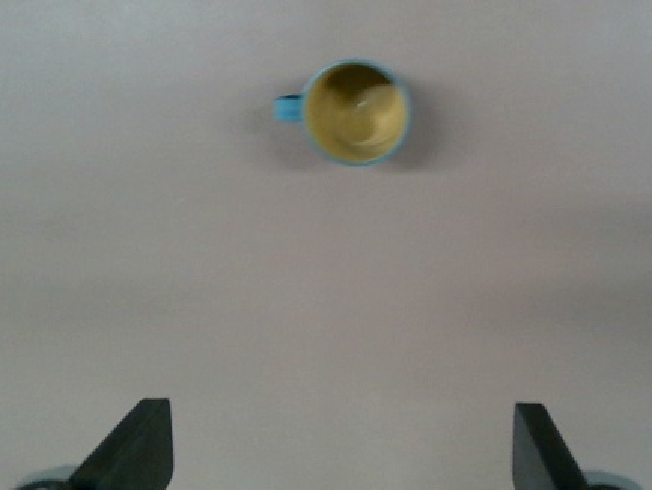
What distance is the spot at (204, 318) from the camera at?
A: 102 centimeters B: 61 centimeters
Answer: B
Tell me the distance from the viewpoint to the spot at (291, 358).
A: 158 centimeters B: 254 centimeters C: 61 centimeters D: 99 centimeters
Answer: C
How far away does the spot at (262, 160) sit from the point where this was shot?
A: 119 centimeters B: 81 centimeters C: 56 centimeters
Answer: C
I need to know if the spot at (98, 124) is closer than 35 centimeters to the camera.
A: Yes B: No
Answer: B
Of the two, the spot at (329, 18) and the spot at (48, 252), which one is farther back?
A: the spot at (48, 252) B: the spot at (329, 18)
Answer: A
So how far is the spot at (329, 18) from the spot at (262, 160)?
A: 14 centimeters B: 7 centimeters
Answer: A
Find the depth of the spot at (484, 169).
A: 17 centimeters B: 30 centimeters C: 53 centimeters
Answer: C
